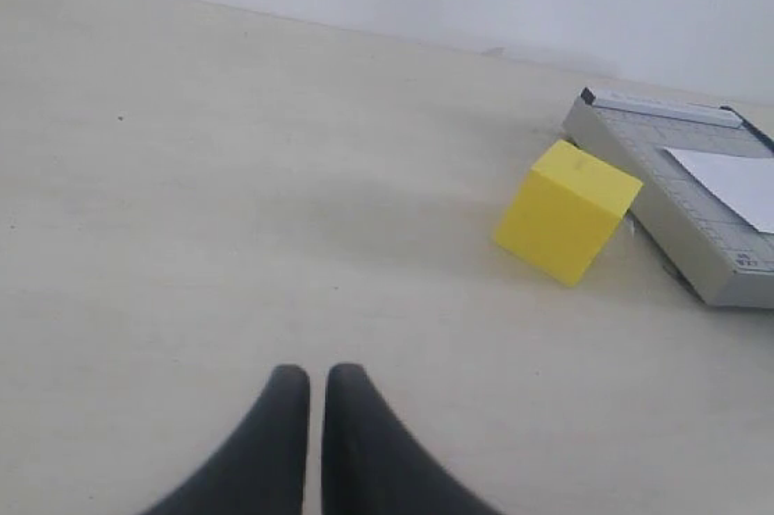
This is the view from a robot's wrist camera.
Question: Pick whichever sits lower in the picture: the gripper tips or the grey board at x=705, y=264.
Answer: The gripper tips.

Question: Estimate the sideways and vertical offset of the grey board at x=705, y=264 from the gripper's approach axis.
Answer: 249 millimetres right, 93 millimetres down.

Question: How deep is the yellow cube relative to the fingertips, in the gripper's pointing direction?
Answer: 297 millimetres.

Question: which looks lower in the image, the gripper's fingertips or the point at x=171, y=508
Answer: The point at x=171, y=508.

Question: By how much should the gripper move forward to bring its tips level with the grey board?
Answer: 326 millimetres.

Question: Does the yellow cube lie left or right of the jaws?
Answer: Right.

